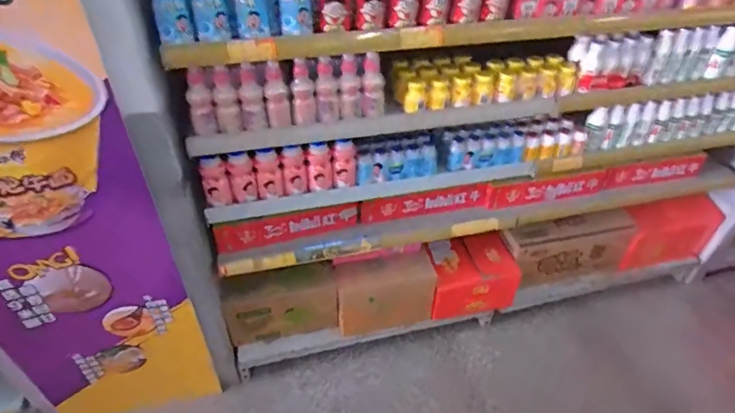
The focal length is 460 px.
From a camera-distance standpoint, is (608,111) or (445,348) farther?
(445,348)

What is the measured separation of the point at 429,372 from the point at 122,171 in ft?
3.80

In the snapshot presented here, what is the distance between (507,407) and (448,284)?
45.5 centimetres

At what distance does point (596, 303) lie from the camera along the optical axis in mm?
1767

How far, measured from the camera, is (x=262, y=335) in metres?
1.46

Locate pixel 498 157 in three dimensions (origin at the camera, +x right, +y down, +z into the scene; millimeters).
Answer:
(353, -134, 1254)

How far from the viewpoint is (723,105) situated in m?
1.37

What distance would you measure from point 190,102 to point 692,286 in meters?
1.95

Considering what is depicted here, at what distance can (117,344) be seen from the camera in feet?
3.98

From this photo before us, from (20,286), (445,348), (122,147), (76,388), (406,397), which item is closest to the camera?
(122,147)

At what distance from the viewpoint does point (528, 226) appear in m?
1.50

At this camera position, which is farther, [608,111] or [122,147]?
[608,111]

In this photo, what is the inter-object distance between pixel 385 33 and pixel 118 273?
0.81 metres

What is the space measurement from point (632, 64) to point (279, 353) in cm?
128.8

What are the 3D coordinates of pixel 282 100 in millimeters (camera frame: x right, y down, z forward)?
(-180, -225, 987)

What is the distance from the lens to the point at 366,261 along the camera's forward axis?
1.40 metres

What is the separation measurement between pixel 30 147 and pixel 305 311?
2.821ft

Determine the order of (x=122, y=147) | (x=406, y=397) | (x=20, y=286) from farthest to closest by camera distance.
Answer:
(x=406, y=397)
(x=20, y=286)
(x=122, y=147)

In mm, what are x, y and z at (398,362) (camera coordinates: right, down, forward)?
(107, 543, 1610)

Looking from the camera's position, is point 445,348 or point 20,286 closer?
point 20,286

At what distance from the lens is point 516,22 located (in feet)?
3.42

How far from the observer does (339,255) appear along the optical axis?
1.33 m

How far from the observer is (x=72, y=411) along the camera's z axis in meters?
1.30
